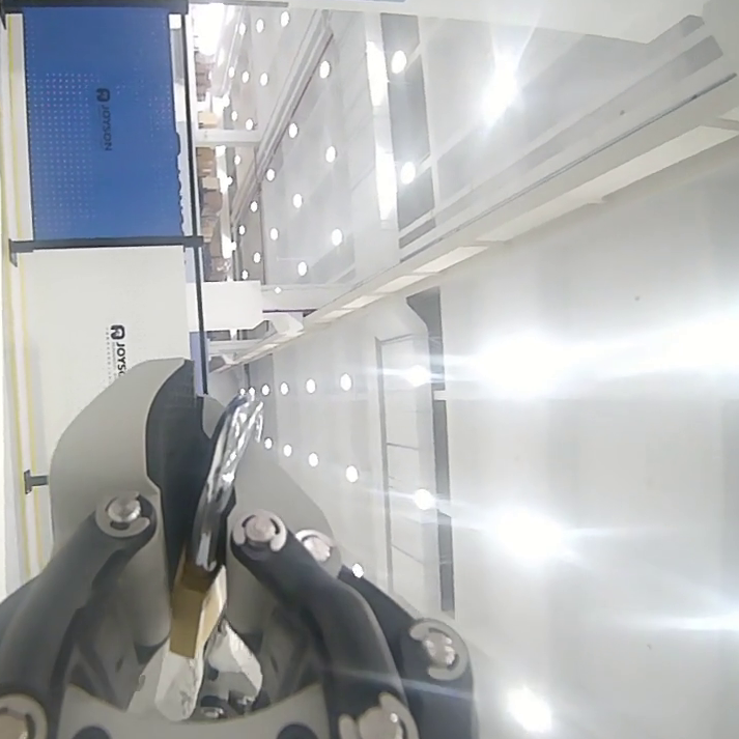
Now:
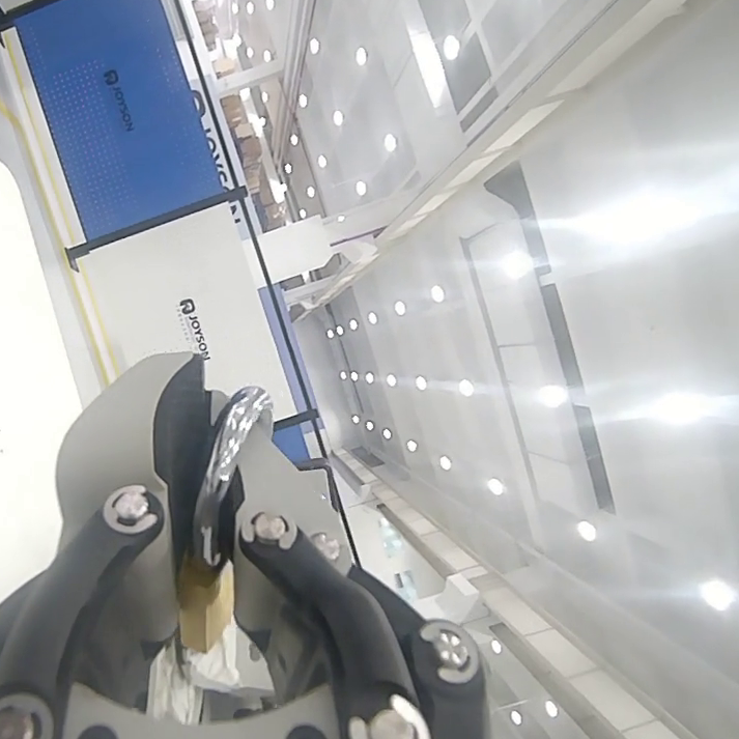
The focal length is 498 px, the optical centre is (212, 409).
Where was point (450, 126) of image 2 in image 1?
[390, 240]
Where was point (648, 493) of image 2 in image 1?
[486, 605]
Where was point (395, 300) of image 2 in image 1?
[308, 377]
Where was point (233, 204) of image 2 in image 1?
[187, 249]
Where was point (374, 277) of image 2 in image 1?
[294, 351]
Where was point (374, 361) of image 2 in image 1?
[276, 428]
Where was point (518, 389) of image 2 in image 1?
[396, 486]
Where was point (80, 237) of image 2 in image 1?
[27, 234]
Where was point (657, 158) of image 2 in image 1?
[551, 318]
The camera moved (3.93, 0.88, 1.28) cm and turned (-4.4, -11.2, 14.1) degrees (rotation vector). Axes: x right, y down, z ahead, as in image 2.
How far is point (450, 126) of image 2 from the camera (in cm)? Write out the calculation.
Same point in image 1: (390, 240)
Lens distortion: too large to triangulate
Depth ≈ 433.6 cm
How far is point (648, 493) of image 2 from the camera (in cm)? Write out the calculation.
Same point in image 1: (486, 605)
Lens distortion: too large to triangulate
Depth ≈ 375.2 cm
